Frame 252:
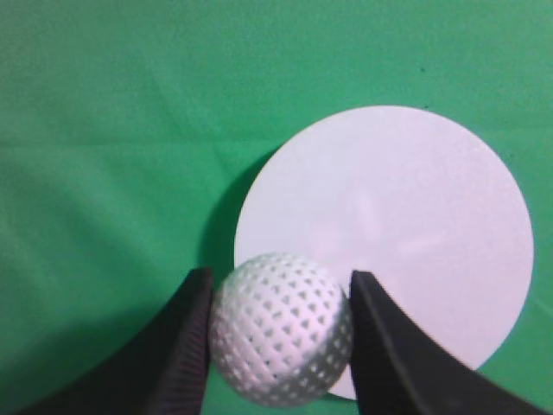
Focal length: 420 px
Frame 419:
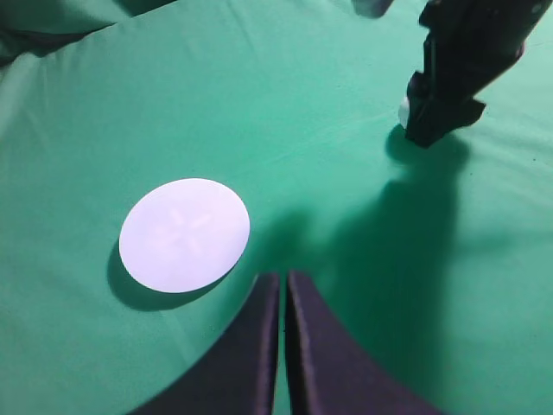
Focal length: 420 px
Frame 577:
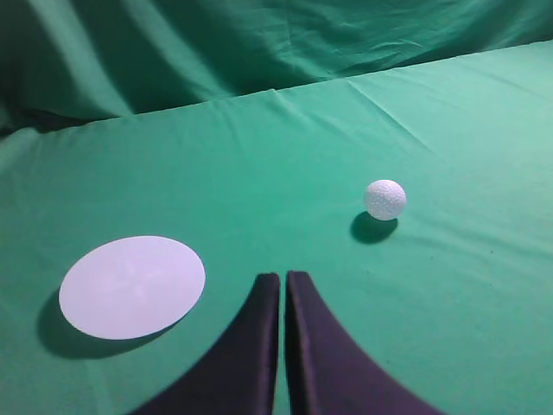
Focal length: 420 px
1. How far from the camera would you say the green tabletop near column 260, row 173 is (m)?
Approx. 0.513m
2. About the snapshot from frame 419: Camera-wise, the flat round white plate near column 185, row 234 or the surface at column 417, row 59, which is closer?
The flat round white plate near column 185, row 234
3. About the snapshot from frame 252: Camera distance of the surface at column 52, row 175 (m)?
Approx. 0.206m
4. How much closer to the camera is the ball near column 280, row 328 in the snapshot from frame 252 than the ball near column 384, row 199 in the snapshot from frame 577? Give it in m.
0.299m
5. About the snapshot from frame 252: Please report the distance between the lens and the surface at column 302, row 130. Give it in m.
Approx. 0.174m
